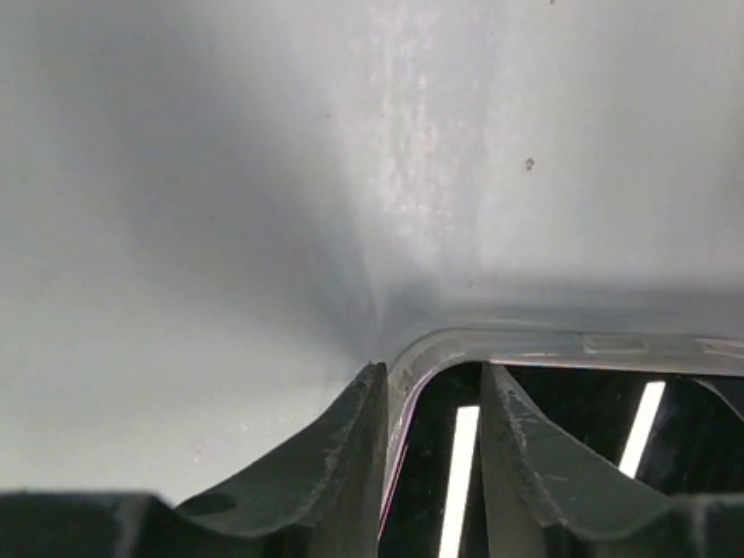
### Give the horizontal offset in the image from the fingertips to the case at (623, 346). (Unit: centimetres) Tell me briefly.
Best guess: 5.0cm to the right.

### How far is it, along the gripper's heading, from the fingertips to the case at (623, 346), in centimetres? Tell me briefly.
The case at (623, 346): 1.5cm.

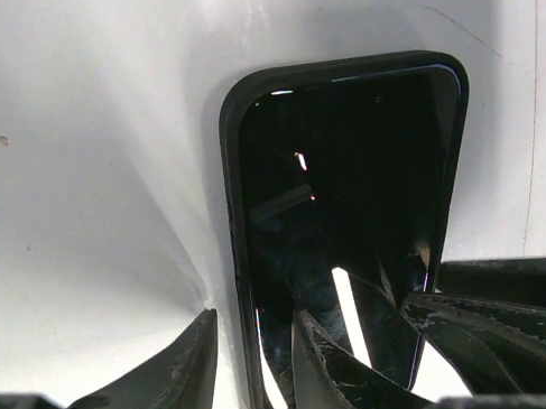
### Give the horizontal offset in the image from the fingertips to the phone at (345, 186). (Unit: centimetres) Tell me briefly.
Best guess: 2.8cm to the right.

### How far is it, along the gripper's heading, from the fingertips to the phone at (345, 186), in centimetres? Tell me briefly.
The phone at (345, 186): 1.8cm.

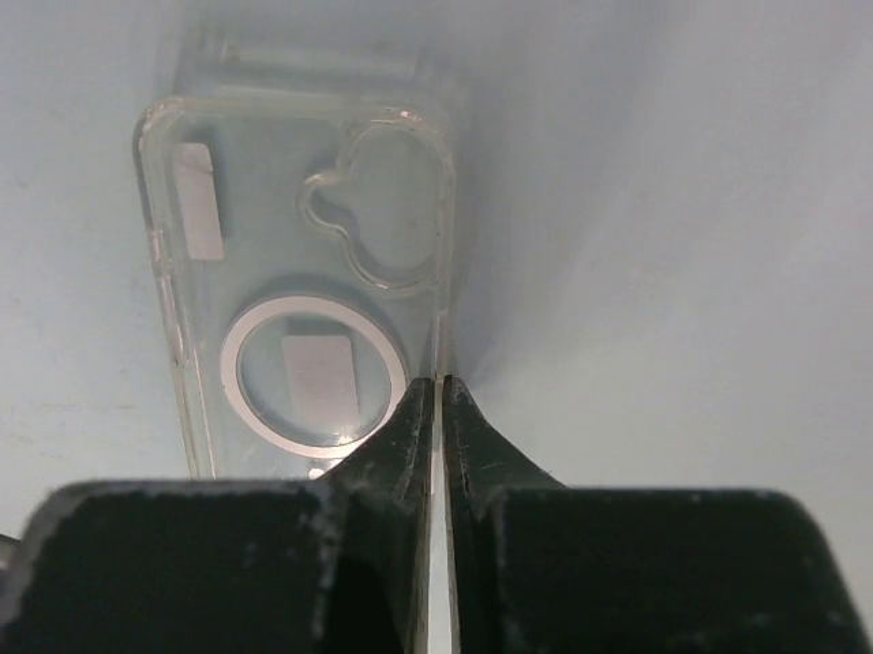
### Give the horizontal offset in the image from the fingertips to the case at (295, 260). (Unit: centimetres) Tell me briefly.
Best guess: 3.6cm to the left.

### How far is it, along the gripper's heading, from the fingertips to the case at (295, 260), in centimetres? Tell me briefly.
The case at (295, 260): 2.1cm.

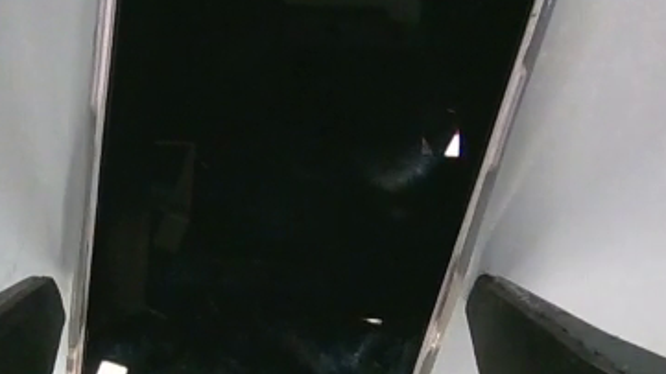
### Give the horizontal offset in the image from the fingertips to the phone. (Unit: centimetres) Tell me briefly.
Best guess: 1.1cm to the right.

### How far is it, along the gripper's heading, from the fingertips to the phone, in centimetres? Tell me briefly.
The phone: 1.7cm.

